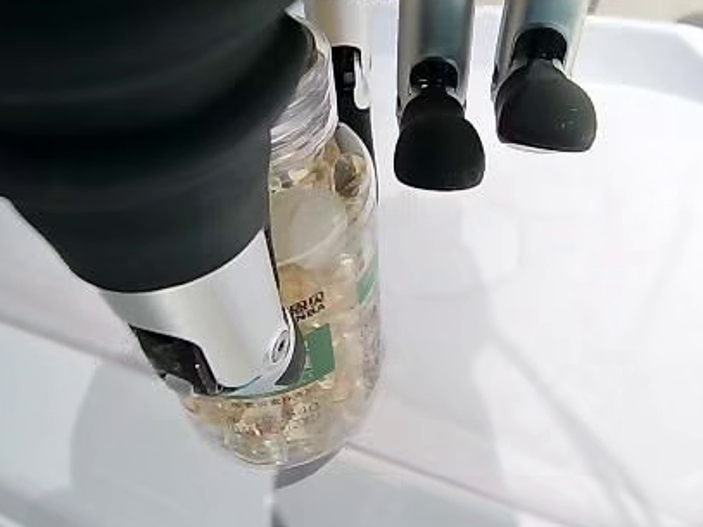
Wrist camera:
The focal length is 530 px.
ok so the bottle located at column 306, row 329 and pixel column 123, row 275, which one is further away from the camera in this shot The bottle located at column 306, row 329.
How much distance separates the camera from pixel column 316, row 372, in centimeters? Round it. 12cm.
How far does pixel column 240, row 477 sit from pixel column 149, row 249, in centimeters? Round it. 9cm.
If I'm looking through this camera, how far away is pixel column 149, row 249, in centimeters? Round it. 6cm.
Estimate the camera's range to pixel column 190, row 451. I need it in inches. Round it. 6in.
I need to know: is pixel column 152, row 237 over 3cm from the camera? Yes.
